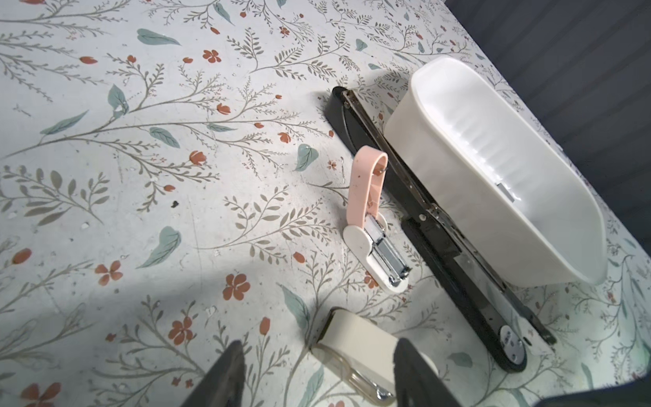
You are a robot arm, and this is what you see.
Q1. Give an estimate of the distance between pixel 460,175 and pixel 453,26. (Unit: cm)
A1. 50.3 centimetres

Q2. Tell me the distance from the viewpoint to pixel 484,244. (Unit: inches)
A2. 10.4 inches

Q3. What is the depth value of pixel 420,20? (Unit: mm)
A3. 519 millimetres

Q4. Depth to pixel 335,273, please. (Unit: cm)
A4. 20.2 centimetres

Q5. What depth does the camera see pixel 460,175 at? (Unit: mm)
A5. 241 millimetres

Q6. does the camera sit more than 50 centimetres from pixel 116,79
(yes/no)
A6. no

